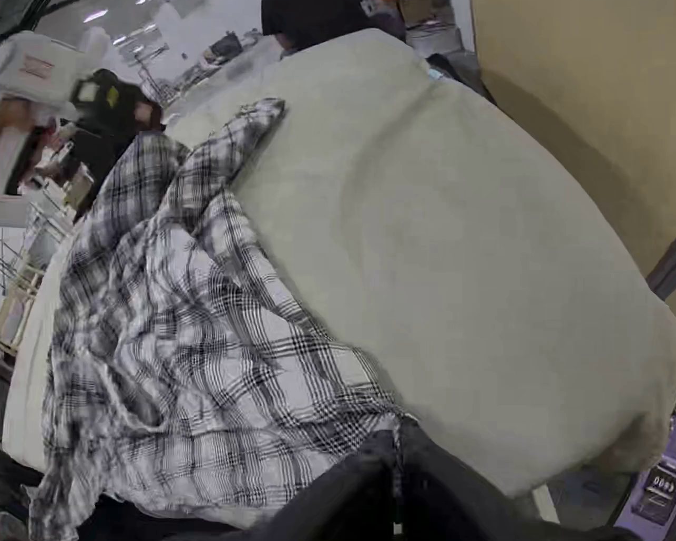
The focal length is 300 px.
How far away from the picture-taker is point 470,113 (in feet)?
0.878

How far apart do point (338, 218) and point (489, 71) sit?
102.0cm

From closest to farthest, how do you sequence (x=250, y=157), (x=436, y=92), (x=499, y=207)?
(x=499, y=207), (x=436, y=92), (x=250, y=157)

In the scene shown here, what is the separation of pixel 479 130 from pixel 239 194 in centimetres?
26.8

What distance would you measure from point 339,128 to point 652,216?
1.918 feet

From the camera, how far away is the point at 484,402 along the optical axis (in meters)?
0.116

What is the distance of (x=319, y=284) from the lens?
7.91 inches

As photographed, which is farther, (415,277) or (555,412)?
(415,277)

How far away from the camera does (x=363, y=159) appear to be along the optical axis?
276 mm

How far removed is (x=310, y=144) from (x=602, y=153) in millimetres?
611

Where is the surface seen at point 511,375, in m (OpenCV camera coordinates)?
(0.080, 0.049, 0.117)

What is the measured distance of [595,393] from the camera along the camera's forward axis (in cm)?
9.4

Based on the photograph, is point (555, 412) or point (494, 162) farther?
point (494, 162)

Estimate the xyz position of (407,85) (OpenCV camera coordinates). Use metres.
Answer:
(0.088, -0.273, 0.379)

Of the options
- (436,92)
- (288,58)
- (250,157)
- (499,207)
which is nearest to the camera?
(499,207)

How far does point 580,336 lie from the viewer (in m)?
0.110

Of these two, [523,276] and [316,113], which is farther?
[316,113]

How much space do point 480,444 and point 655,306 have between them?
0.415 ft

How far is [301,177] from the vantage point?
0.298 m

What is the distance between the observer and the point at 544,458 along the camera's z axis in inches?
3.55

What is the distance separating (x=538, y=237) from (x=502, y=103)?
3.216ft

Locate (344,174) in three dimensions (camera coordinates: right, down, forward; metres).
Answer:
(0.004, -0.089, 0.270)

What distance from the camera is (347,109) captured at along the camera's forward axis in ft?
1.255
